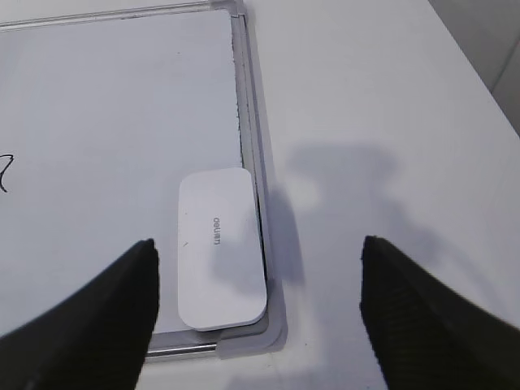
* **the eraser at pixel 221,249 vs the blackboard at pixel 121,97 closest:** The eraser
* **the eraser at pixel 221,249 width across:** 6.1 cm
